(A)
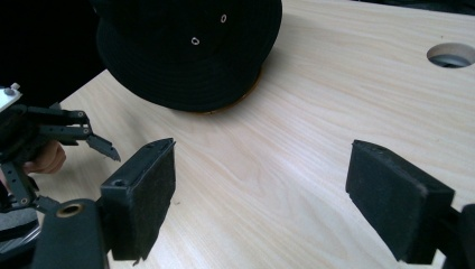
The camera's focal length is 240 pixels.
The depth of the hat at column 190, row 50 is 26.2 cm.
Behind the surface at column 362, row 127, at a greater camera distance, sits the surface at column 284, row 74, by 9.1 cm.
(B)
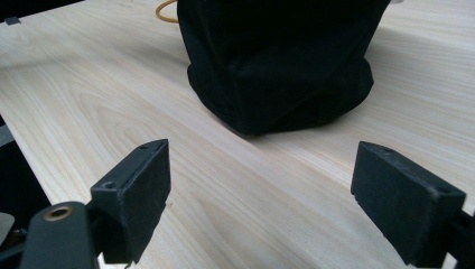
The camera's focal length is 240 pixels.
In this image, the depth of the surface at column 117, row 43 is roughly 35.6 cm.
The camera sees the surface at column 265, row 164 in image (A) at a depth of 28.7 cm.
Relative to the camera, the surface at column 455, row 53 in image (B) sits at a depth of 25.6 cm.
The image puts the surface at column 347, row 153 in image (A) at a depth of 26.4 cm.
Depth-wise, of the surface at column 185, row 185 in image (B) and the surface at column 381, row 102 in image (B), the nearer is the surface at column 185, row 185 in image (B).
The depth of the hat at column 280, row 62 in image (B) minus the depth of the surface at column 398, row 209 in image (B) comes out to 7.4 cm.
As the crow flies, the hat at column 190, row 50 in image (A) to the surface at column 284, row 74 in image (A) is 16.1 cm.
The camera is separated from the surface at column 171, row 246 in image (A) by 26.3 cm.
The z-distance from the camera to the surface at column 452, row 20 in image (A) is 32.8 cm.
